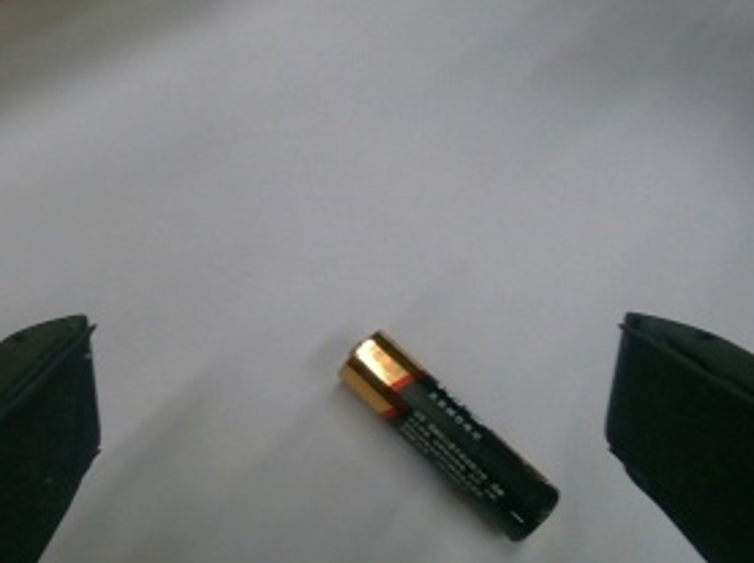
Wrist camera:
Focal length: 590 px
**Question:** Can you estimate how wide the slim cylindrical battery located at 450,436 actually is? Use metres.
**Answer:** around 0.013 m

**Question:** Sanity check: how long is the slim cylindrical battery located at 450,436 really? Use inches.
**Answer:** around 2.0 in

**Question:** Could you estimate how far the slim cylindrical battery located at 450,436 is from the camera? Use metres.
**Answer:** around 0.121 m

